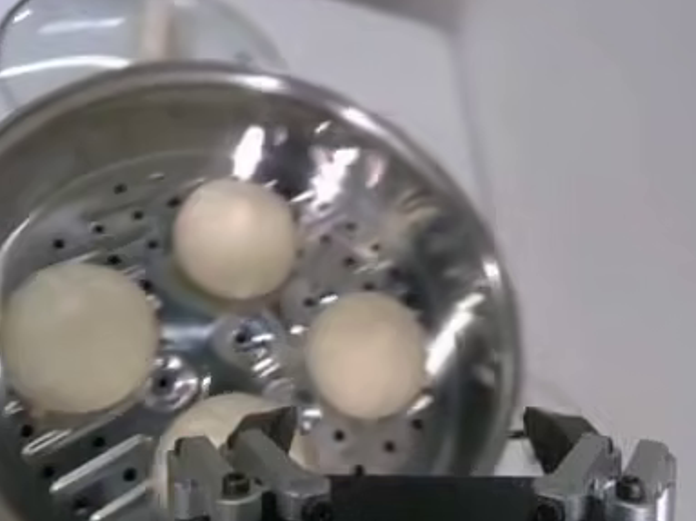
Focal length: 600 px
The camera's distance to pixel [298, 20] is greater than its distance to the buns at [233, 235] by 402 millimetres.
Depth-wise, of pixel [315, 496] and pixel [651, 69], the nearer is pixel [315, 496].
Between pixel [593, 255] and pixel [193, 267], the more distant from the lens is pixel [593, 255].
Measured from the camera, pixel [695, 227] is 418 millimetres away.
